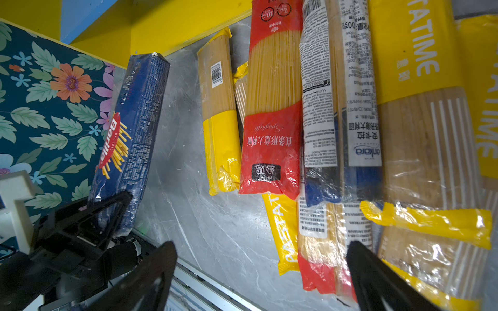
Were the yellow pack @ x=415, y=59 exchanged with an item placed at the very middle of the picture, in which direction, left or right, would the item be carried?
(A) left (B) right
B
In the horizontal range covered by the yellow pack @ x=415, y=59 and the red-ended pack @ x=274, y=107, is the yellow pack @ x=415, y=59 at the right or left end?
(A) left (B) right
B
